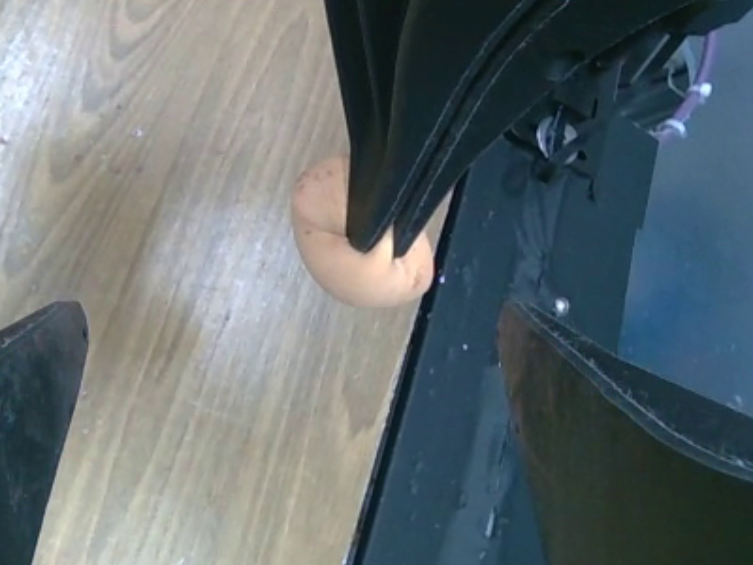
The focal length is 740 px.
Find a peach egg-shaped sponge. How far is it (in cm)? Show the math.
Position in the image: (377, 277)
Opposite edges: (295, 185), (414, 298)
Size in the image = √((414 − 295)² + (298 − 185)²) = 164 px
Actual size ≈ 4.8 cm
Distance from the camera = focal length × actual size ÷ size in the image = 740 × 4.8 ÷ 164 = 21.7 cm
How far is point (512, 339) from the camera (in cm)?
14.2
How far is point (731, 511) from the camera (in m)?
0.066
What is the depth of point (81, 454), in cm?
29.9
